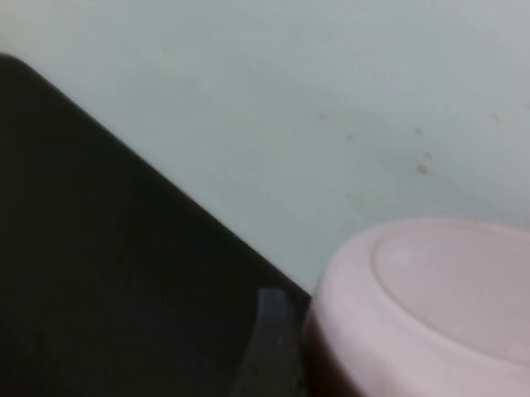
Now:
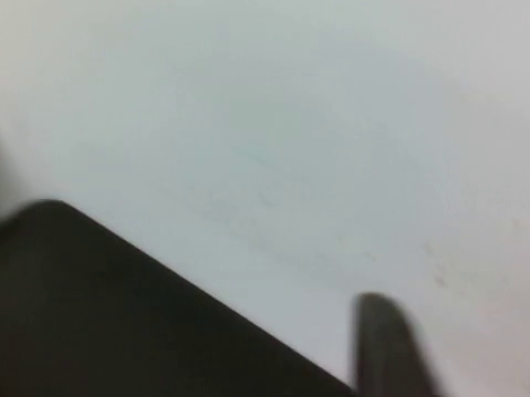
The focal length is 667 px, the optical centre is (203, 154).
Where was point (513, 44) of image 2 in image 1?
out of view
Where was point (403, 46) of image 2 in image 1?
out of view
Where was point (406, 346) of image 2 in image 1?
on the gripper
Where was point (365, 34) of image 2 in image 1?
out of view
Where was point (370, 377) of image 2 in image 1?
on the gripper
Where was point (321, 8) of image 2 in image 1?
out of view
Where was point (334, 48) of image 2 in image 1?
out of view
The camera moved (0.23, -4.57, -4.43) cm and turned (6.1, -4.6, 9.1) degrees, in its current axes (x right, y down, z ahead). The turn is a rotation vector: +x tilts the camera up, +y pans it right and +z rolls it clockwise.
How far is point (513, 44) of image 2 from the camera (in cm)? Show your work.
In image 1: out of view, so can't triangulate
Depth ≈ 20.2 cm
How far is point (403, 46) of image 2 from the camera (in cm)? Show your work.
In image 1: out of view, so can't triangulate
Depth ≈ 22.9 cm
